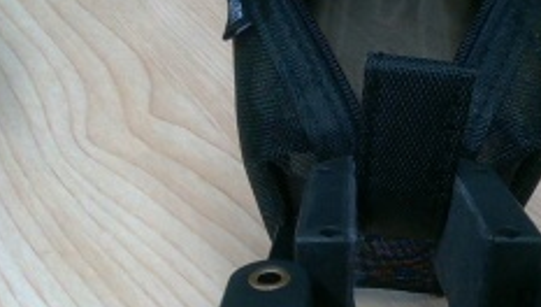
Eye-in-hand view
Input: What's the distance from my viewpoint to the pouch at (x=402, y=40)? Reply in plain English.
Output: The image puts the pouch at (x=402, y=40) at a depth of 215 millimeters.
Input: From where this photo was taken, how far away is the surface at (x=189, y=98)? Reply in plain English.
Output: The camera is separated from the surface at (x=189, y=98) by 214 millimeters.
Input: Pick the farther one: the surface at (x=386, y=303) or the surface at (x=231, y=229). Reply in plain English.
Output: Ranking the surface at (x=386, y=303) and the surface at (x=231, y=229) by depth, the farther comes out as the surface at (x=231, y=229).
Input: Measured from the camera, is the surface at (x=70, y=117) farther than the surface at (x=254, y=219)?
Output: Yes
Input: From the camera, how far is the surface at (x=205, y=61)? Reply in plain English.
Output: The distance between the camera and the surface at (x=205, y=61) comes out to 230 millimeters.
